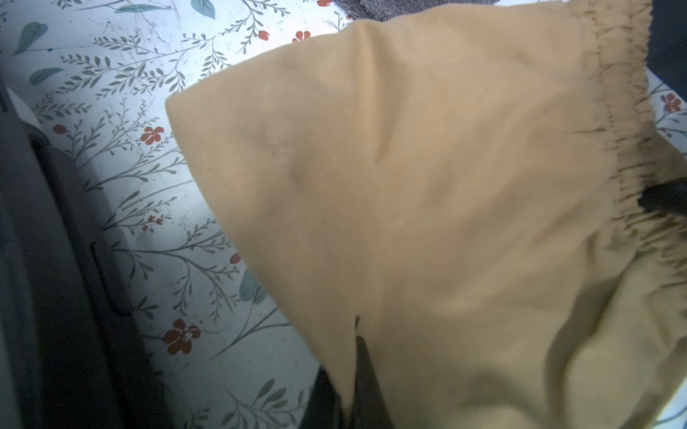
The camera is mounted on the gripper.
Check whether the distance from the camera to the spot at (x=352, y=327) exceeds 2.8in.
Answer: Yes.
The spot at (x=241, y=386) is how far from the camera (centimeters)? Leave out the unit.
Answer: 13.0
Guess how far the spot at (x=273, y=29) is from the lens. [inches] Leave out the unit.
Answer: 7.4
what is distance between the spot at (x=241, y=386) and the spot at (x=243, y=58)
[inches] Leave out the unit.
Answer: 8.1
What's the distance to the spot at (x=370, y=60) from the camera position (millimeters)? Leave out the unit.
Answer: 119
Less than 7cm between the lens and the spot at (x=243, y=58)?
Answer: No.
